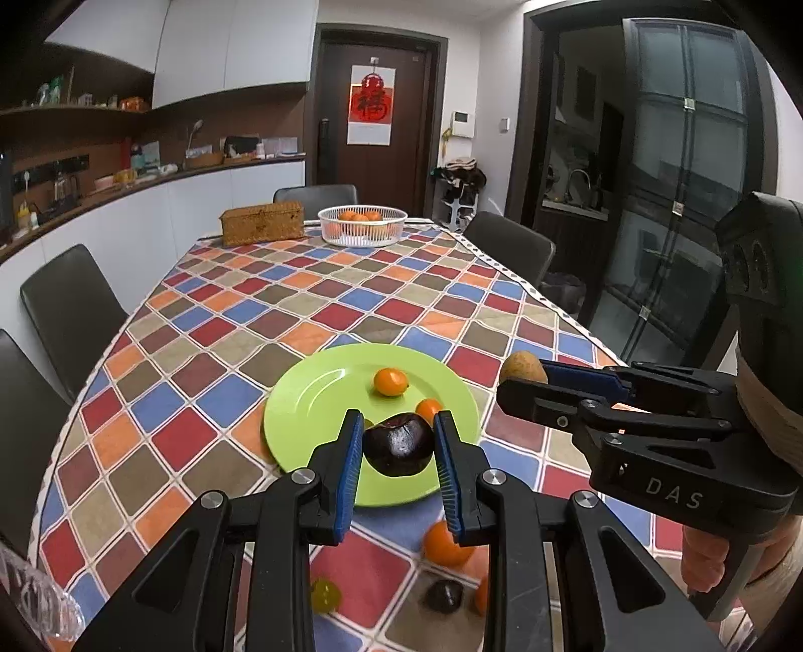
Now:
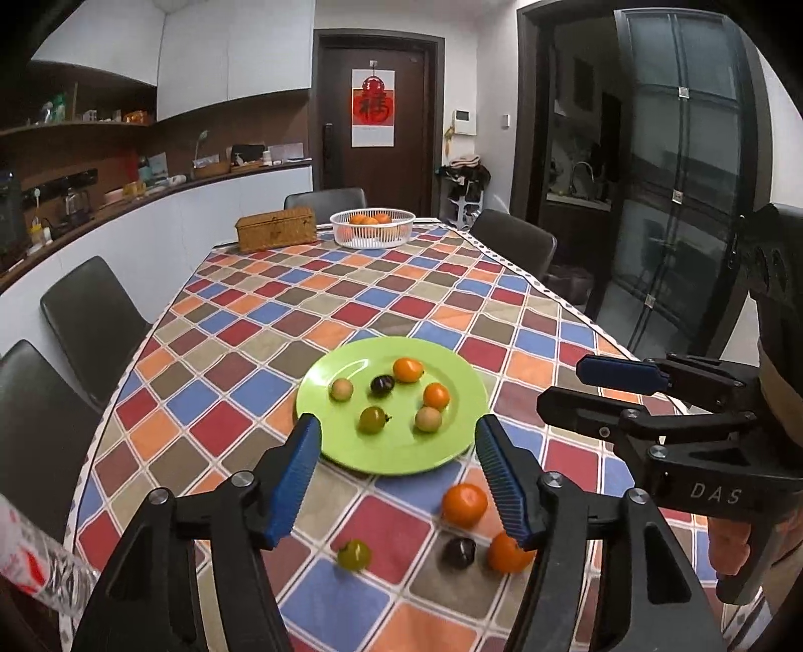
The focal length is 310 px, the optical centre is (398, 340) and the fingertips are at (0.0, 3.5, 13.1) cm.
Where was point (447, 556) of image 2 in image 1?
[429, 599]
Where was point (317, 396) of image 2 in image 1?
[287, 408]
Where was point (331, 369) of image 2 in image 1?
[306, 378]
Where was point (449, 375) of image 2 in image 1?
[436, 389]
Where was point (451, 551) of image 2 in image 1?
[434, 594]
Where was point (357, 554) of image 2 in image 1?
[325, 595]
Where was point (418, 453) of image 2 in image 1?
[398, 481]
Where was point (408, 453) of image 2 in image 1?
[386, 481]
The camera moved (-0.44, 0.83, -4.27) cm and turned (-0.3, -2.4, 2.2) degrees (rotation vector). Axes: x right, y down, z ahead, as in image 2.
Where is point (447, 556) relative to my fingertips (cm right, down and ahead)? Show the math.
Same point in image 1: (429, 599)
Lens distortion: too large to triangulate
Depth ~ 19.9 cm
Right of the camera ~ 3.9 cm
Down from the camera ~ 17.0 cm
From the fingertips = (right, down, depth) - fingertips = (3.9, 17.0, 19.9) - (0.0, 3.5, 13.1) = (3.9, 13.5, 6.8) cm
If I closed now, would that point be between the fingertips? no
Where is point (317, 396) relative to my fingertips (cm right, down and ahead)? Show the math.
Same point in image 1: (287, 408)
Lens distortion: too large to triangulate
Depth ~ 34.8 cm
Right of the camera ~ -9.4 cm
Down from the camera ~ 6.5 cm
From the fingertips = (right, down, depth) - fingertips = (-9.4, 6.5, 34.8) - (0.0, 3.5, 13.1) = (-9.4, 3.0, 21.7) cm
If I closed now, would that point be between the fingertips? no
